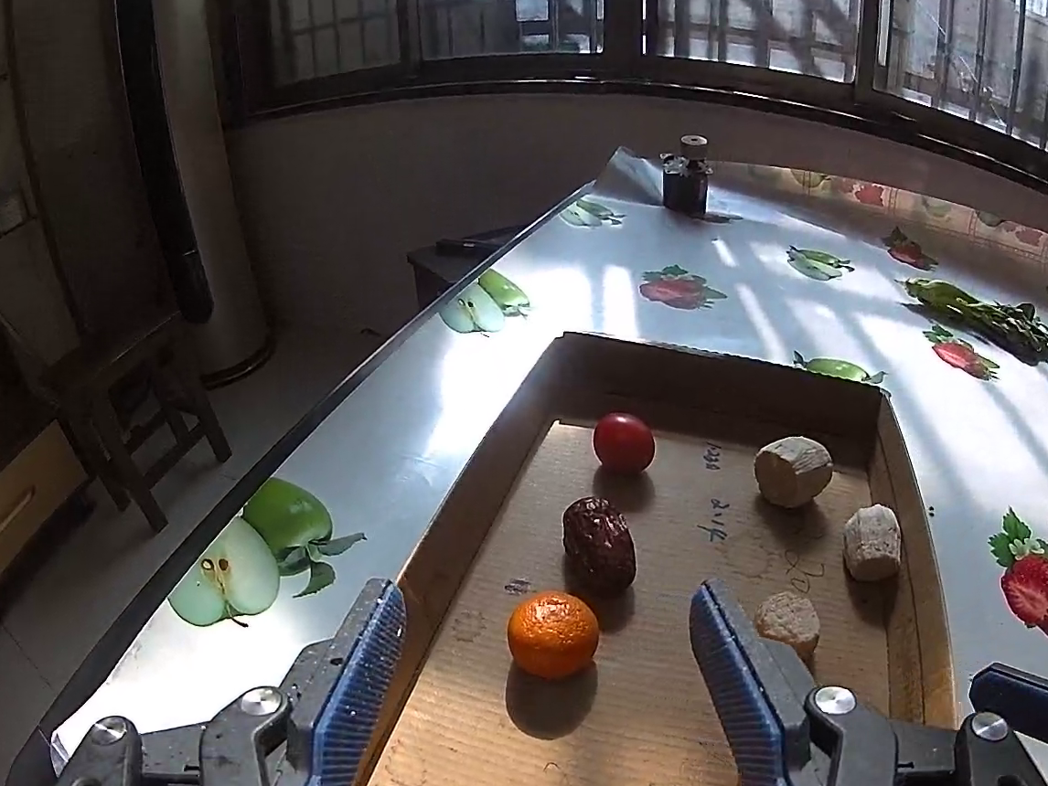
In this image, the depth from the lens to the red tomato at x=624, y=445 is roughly 0.277 meters.
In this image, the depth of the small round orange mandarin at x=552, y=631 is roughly 0.193 meters.
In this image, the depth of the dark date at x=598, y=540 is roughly 0.228 meters.
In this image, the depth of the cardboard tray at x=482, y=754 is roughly 0.181 meters.
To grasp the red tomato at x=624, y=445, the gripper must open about 0.030 meters.
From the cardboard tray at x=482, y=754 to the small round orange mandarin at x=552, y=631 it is 0.054 meters.
